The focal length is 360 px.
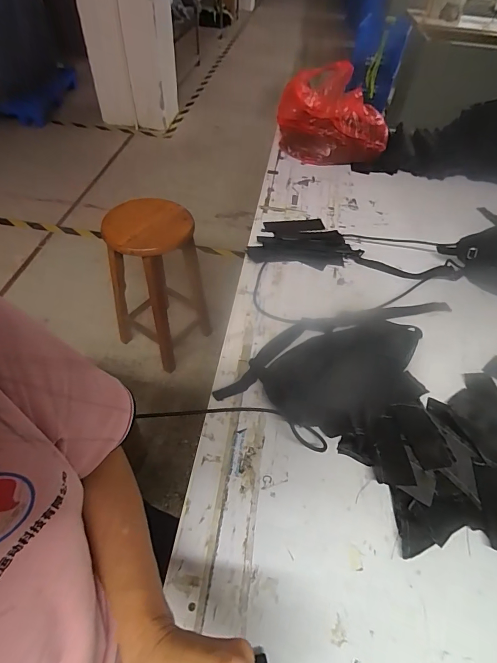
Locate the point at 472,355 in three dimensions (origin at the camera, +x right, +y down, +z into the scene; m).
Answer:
(0.408, 0.043, 0.657)

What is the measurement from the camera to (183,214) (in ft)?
3.907

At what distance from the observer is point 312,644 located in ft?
1.274

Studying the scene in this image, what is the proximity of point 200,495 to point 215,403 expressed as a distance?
0.453 ft

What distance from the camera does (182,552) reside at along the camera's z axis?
43.8 centimetres

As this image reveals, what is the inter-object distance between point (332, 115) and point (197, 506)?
3.521ft

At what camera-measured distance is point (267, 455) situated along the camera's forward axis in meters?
0.520

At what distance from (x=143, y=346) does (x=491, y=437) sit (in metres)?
1.360

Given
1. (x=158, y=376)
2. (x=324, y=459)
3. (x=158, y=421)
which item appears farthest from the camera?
(x=158, y=376)

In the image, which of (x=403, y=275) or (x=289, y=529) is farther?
(x=403, y=275)

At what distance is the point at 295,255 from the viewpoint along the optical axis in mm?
819

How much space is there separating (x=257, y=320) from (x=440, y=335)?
345mm

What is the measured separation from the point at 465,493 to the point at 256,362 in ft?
1.121

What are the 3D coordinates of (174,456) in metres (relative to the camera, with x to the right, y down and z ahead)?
(-0.265, 0.445, 1.289)

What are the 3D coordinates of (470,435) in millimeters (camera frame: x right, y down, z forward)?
(335, 156, 545)

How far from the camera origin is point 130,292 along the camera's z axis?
68.93 inches

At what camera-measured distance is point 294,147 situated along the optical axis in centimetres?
111.1

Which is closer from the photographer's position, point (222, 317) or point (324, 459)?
point (324, 459)

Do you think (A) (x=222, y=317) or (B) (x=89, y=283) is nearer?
(A) (x=222, y=317)

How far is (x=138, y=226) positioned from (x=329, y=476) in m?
0.955

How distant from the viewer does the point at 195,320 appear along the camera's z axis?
1.577 metres

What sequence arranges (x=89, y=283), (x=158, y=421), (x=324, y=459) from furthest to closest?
(x=89, y=283)
(x=158, y=421)
(x=324, y=459)

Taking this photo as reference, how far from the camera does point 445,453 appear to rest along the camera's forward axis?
517 mm
